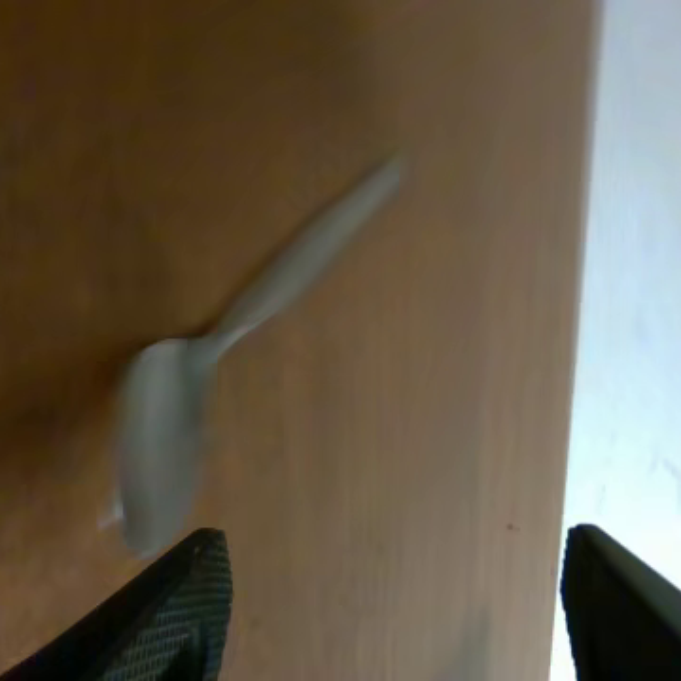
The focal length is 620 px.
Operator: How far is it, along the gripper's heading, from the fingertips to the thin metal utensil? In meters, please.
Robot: 0.038 meters
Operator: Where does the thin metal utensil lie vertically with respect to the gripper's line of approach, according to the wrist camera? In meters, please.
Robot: Up: 0.011 meters
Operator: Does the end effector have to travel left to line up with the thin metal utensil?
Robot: Yes
